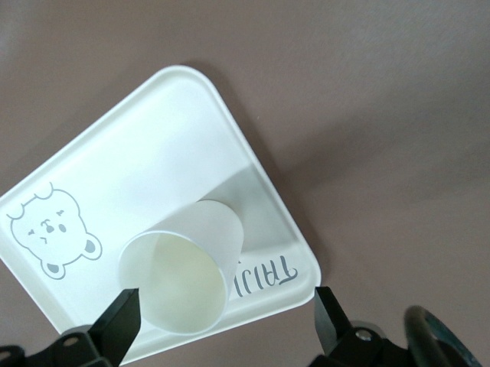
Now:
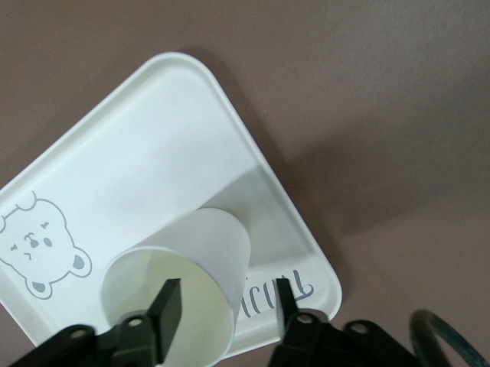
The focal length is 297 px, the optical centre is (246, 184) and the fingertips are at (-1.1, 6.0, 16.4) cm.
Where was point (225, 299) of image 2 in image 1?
[221, 280]
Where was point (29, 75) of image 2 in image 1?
[49, 79]
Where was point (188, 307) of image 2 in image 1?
[188, 284]
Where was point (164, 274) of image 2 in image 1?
[170, 256]
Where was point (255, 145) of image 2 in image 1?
[249, 147]
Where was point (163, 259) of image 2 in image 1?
[169, 242]
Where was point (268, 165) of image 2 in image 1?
[260, 165]
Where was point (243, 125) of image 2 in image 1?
[239, 130]
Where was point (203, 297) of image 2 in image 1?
[201, 277]
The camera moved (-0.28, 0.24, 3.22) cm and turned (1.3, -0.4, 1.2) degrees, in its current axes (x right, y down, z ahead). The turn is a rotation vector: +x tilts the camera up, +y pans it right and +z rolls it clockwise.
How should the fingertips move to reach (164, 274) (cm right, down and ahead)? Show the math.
Same point in image 1: (170, 256)
Lens distortion: small
With the camera's turn undone = (170, 256) rotated by (-1.3, 0.4, -1.2) degrees = (173, 265)
Disparity in x = 173 - 164 = 9 px, too small to triangulate
Depth: about 19.1 cm
Right of the camera = (x - centre x) * depth / focal length = (164 - 246) * 19.1 / 297 = -5.3 cm
Down from the camera = (y - centre y) * depth / focal length = (274 - 184) * 19.1 / 297 = 5.8 cm
From the fingertips = (right, down, depth) - fingertips = (-5.3, 5.8, 19.1) - (-1.1, 6.0, 16.4) = (-4.2, -0.2, 2.7) cm
Between the fingers? no
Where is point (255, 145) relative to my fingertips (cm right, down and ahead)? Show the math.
Same point in image 1: (249, 147)
Lens distortion: small
With the camera's turn undone = (249, 147) rotated by (-1.3, 0.4, -1.2) degrees = (250, 154)
Disparity in y = 154 - 145 = 9 px, too small to triangulate
Depth: about 19.5 cm
Right of the camera = (x - centre x) * depth / focal length = (255 - 246) * 19.5 / 297 = 0.6 cm
Down from the camera = (y - centre y) * depth / focal length = (145 - 184) * 19.5 / 297 = -2.6 cm
From the fingertips = (right, down, depth) - fingertips = (0.6, -2.6, 19.5) - (-1.1, 6.0, 16.4) = (1.7, -8.6, 3.1) cm
Between the fingers? no
